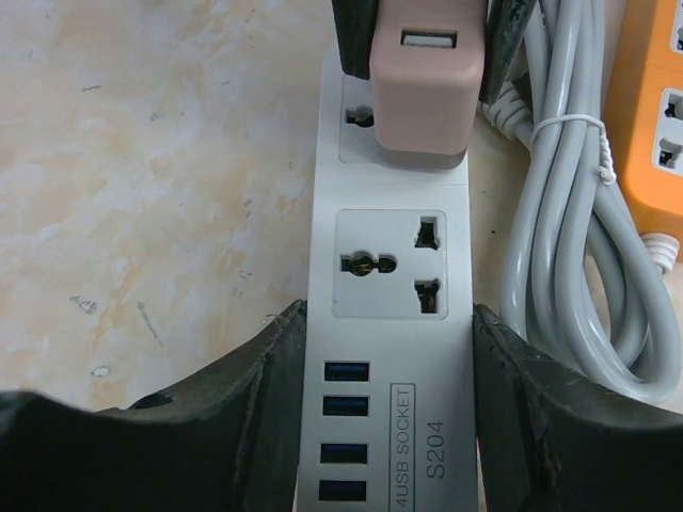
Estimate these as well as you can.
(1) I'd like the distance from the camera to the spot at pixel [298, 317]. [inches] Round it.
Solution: 5 in
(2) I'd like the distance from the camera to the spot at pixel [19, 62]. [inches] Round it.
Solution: 8 in
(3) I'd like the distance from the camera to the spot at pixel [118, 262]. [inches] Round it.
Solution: 7 in
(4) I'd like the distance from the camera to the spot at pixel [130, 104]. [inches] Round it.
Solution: 8 in
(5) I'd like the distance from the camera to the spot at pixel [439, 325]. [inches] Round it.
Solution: 5 in
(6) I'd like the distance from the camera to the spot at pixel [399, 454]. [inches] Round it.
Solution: 5 in
